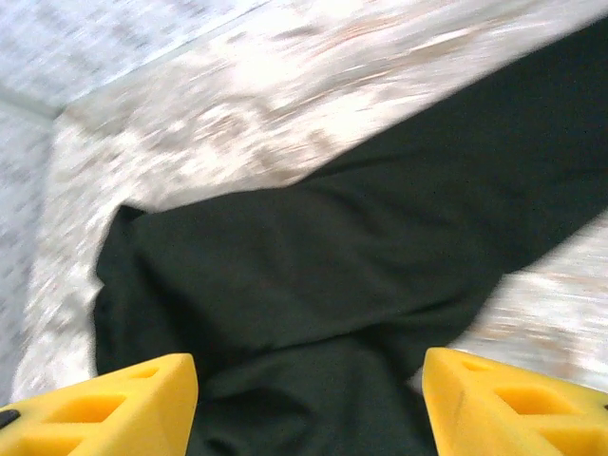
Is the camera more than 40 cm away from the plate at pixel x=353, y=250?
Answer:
not visible
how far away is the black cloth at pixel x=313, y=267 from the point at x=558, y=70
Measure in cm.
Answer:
21.7
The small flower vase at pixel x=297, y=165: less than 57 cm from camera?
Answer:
not in this picture
